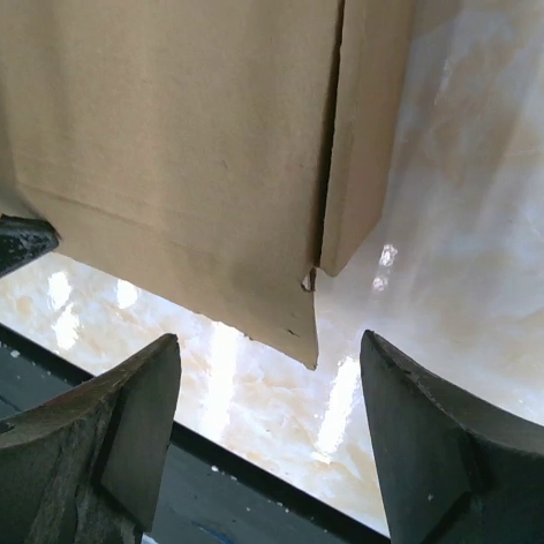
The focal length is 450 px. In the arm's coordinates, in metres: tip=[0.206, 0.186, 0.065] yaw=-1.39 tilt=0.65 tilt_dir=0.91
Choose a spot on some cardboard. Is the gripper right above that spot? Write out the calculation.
Cardboard: pixel (168, 129)
Going straight down, the gripper lands at: (330, 283)
Offset right in the image ~ -0.026 m
Offset up in the image ~ 0.066 m
Image right, in the arm's axes = (cos(yaw), sin(yaw)) = (cos(-1.39), sin(-1.39)) = (0.180, -0.984)
Image up, in the arm's axes = (-sin(yaw), cos(yaw)) = (0.984, 0.180)
Move = offset right * image right + offset up * image up = -0.026 * (0.180, -0.984) + 0.066 * (0.984, 0.180) = (0.060, 0.037) m
New position = tip + move = (0.206, 0.186) + (0.060, 0.037) = (0.266, 0.223) m
Length of the move = sqrt(0.060**2 + 0.037**2) = 0.070 m
Lined up (within 0.02 m)? 0.070 >= 0.02, so no
